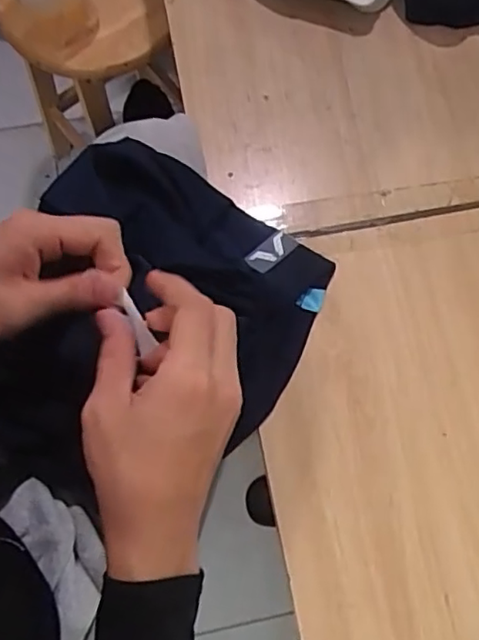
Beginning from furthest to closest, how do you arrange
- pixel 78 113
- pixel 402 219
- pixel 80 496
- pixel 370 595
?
pixel 78 113, pixel 402 219, pixel 370 595, pixel 80 496

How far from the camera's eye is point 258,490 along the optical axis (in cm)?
134.3

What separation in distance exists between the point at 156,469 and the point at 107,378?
0.06 metres

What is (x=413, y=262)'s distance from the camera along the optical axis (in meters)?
0.61

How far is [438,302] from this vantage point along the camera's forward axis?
0.60 meters

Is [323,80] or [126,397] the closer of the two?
[126,397]

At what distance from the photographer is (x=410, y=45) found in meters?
0.69

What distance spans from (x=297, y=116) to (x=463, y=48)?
21.5 cm

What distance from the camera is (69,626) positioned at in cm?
47.4

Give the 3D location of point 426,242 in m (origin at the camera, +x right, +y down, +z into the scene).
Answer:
(0.194, -0.080, 0.619)

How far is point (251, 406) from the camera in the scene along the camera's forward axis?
0.58 metres

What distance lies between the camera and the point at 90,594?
500 millimetres

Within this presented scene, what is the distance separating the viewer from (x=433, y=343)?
597 millimetres

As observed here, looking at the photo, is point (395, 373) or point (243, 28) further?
point (243, 28)

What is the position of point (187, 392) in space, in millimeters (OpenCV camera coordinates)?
(-28, 39, 335)

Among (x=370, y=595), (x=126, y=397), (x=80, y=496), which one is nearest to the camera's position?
(x=126, y=397)

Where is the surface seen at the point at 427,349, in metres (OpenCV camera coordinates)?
(0.185, 0.029, 0.597)

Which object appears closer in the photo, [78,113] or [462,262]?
[462,262]

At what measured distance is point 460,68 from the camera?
678 millimetres

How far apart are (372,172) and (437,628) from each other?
1.456 feet

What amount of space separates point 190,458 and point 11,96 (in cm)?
151.3

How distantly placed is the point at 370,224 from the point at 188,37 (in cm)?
30.5
